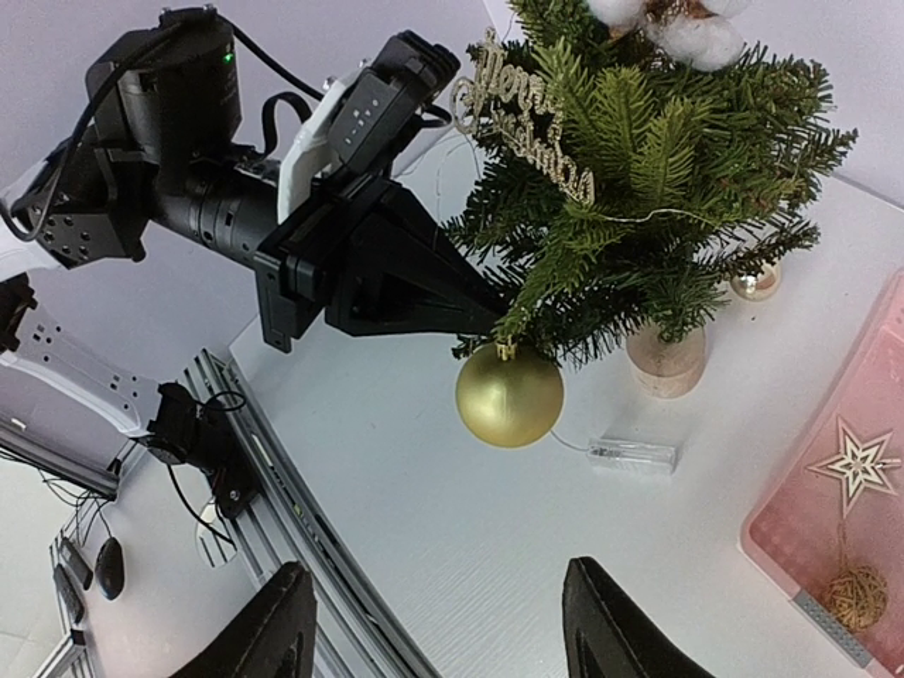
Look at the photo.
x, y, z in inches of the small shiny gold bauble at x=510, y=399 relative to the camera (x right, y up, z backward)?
[1.3, -1.1, -9.1]
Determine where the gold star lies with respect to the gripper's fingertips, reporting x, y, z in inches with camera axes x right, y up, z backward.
[14.1, -2.2, -8.2]
